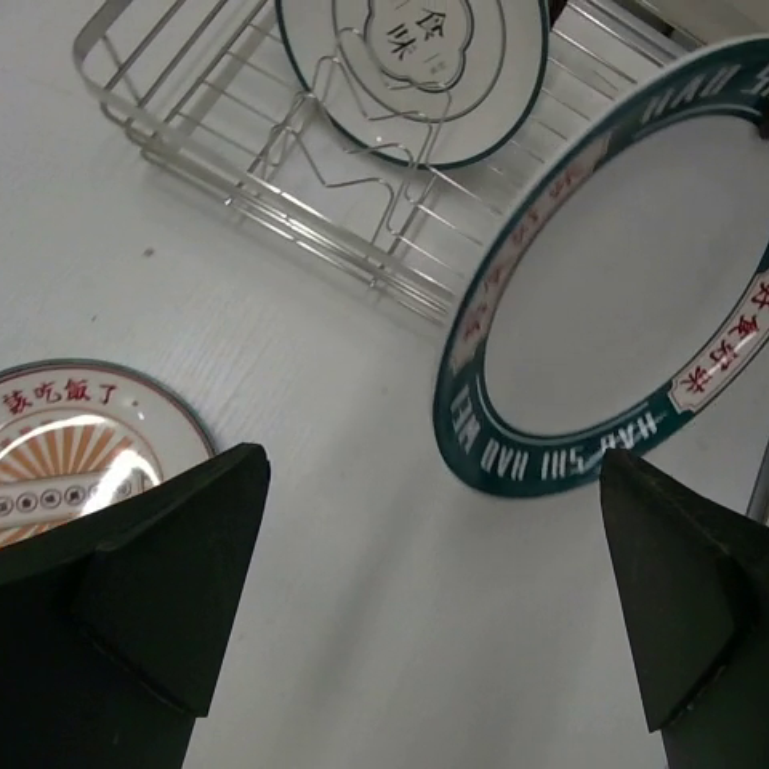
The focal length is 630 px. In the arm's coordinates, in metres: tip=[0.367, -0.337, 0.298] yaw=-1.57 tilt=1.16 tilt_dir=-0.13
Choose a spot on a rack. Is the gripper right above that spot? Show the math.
Rack: at (196, 80)
Spot straight below the gripper: (330, 519)
Error right in the image ~ -0.112 m
Error up in the image ~ 0.306 m
Image right, in the arm's axes = (cos(yaw), sin(yaw)) = (cos(-1.57), sin(-1.57)) = (0.001, -1.000)
Image up, in the arm's axes = (-sin(yaw), cos(yaw)) = (1.000, 0.001)
Move = error right * image right + error up * image up = -0.112 * (0.001, -1.000) + 0.306 * (1.000, 0.001) = (0.306, 0.112) m
Goal = tip + move = (0.367, -0.337) + (0.306, 0.112) = (0.673, -0.225) m
Distance to move = sqrt(0.306**2 + 0.112**2) = 0.326 m
Lined up (within 0.02 m)? 0.326 >= 0.02, so no
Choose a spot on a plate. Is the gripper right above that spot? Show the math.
Plate: at (438, 80)
Spot straight below the gripper: (330, 519)
Error right in the image ~ 0.049 m
Error up in the image ~ 0.282 m
Image right, in the arm's axes = (cos(yaw), sin(yaw)) = (cos(-1.57), sin(-1.57)) = (0.001, -1.000)
Image up, in the arm's axes = (-sin(yaw), cos(yaw)) = (1.000, 0.001)
Move = error right * image right + error up * image up = 0.049 * (0.001, -1.000) + 0.282 * (1.000, 0.001) = (0.282, -0.049) m
Goal = tip + move = (0.367, -0.337) + (0.282, -0.049) = (0.649, -0.386) m
Distance to move = sqrt(0.282**2 + (-0.049)**2) = 0.286 m
Lined up (within 0.02 m)? 0.286 >= 0.02, so no
